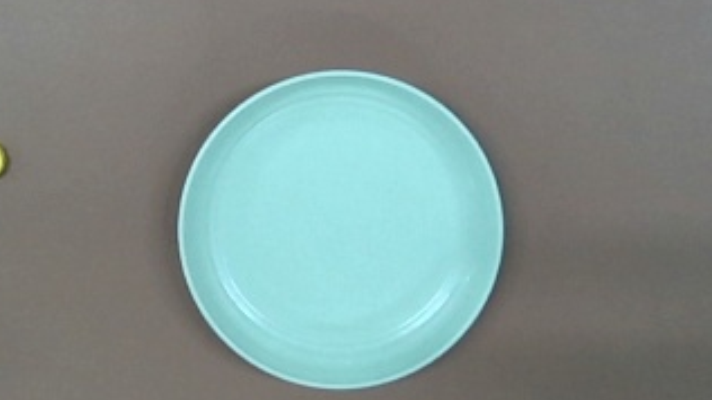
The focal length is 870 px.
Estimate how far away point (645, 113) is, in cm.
54.1
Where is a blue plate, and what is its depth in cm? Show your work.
Location: (342, 216)
Opposite edges: (180, 230), (501, 230)
Span in pixels = 501 − 180 = 321 px
Real span ≈ 19.7 cm
Distance from the camera = focal length × real span / span in pixels = 870 × 19.7 / 321 = 53.4 cm
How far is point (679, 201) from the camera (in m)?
0.549
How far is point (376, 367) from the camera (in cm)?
55.7
